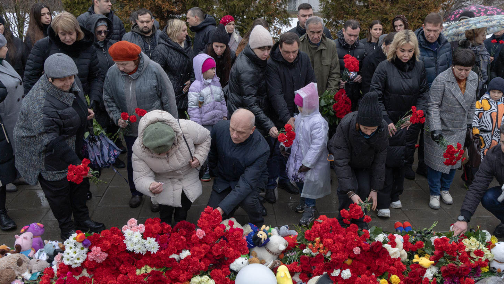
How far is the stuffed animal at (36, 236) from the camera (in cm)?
362.7
